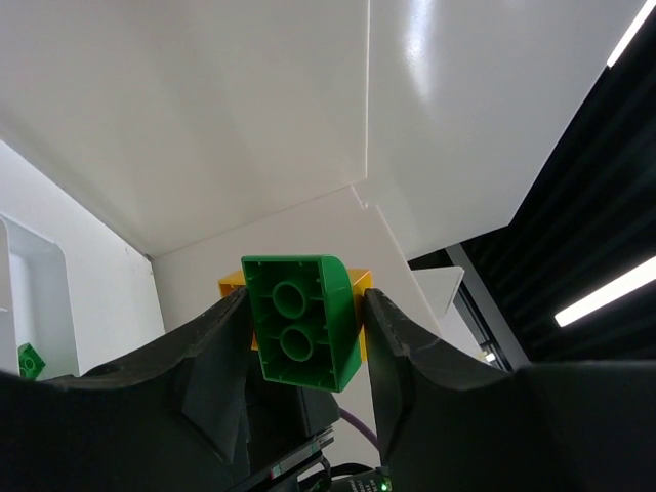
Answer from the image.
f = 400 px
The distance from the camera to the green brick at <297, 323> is 13 centimetres.
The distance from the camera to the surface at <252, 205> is 91 centimetres.
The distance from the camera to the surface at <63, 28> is 46 centimetres.
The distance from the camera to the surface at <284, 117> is 71 centimetres.
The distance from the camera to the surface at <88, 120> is 57 centimetres.
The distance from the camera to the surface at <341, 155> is 87 centimetres.
